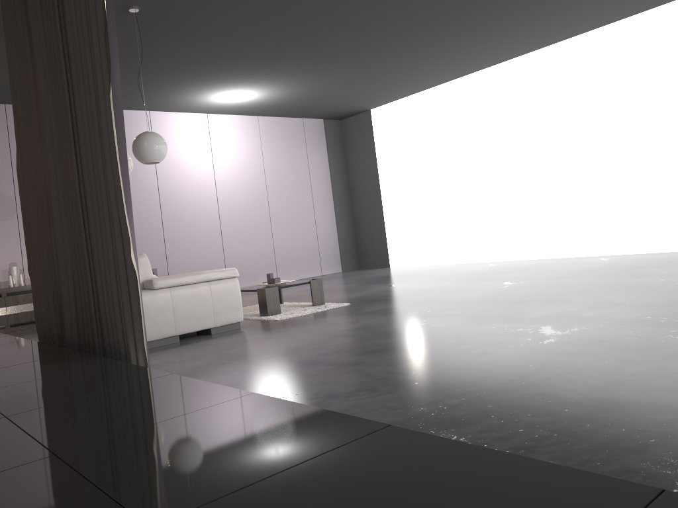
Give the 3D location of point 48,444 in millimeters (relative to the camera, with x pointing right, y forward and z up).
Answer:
(-661, 1332, -498)

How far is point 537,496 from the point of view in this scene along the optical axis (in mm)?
805

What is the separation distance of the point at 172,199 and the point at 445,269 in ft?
14.4

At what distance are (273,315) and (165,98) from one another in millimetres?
4407

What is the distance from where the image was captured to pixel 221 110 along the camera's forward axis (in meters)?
9.72

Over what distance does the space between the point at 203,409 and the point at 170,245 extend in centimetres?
805

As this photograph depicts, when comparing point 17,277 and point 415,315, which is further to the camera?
point 17,277

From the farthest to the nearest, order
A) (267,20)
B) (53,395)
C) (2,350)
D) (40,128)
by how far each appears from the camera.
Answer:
1. (267,20)
2. (40,128)
3. (2,350)
4. (53,395)

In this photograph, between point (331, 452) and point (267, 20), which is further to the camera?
point (267, 20)

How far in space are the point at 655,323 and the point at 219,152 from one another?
7.83 meters

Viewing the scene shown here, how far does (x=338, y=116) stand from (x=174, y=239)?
160 inches

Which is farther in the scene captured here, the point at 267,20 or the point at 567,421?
the point at 267,20

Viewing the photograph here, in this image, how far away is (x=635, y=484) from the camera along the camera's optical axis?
2.64 ft

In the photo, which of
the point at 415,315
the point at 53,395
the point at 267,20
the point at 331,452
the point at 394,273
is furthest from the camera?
the point at 394,273

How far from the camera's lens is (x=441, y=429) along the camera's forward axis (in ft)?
6.48

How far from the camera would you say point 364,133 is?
1126 centimetres

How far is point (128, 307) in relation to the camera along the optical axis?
2.66 metres

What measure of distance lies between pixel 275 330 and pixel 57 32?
267cm

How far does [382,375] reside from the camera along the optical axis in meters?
2.82

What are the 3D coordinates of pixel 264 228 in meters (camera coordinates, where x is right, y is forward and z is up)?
(-1.31, 10.31, -0.06)

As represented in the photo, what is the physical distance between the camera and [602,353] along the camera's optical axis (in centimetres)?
272

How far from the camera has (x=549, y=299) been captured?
181 inches

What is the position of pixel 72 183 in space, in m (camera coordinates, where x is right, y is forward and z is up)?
(-1.44, 3.16, 0.22)
